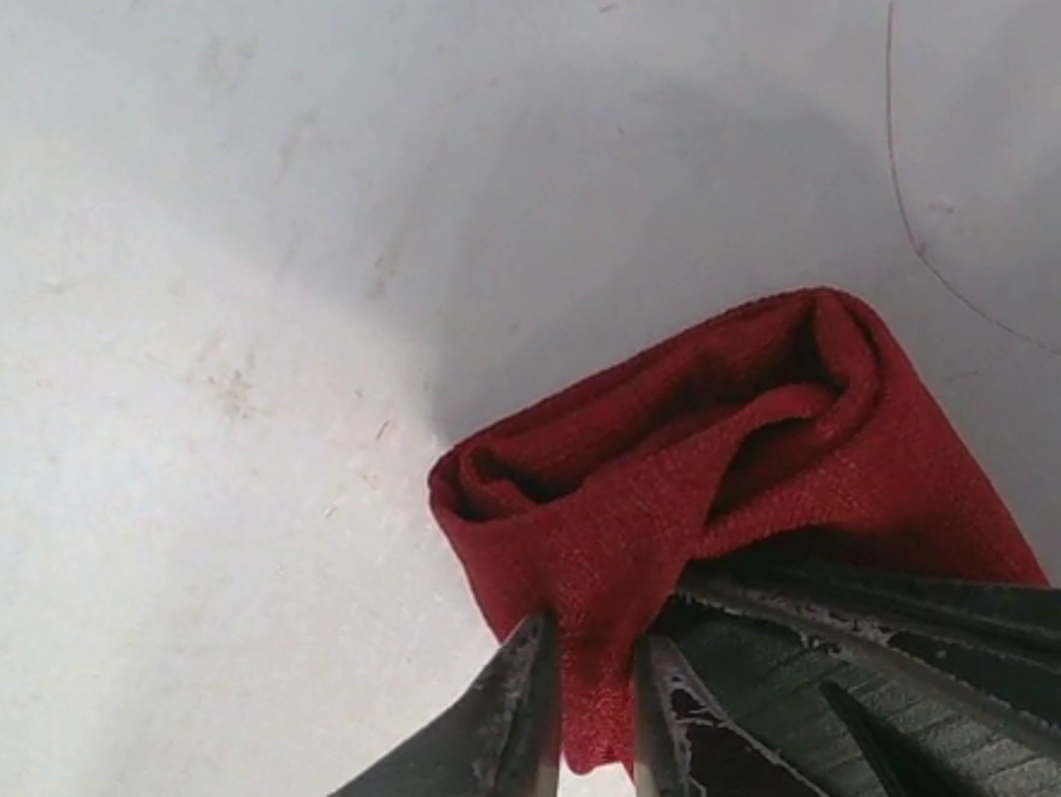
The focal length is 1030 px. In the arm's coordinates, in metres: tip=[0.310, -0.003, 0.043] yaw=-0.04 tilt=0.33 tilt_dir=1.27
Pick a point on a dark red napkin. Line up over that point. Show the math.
Dark red napkin: pixel (762, 433)
Going straight down, the gripper lands at: (589, 652)
Gap right in the picture ≈ 0.025 m
Gap up in the picture ≈ 0.030 m
Picture right, in the arm's axes = (cos(yaw), sin(yaw)) = (cos(-0.04), sin(-0.04)) = (0.999, -0.040)
Picture up, in the arm's axes = (-sin(yaw), cos(yaw)) = (0.040, 0.999)
Move = gap right * picture right + gap up * picture up = 0.025 * (0.999, -0.040) + 0.030 * (0.040, 0.999) = (0.026, 0.029) m
Goal = tip + move = (0.310, -0.003) + (0.026, 0.029) = (0.336, 0.026) m
Length of the move = sqrt(0.026^2 + 0.029^2) = 0.039 m
Lined up before moving (within 0.02 m)? 0.039 >= 0.02, so no
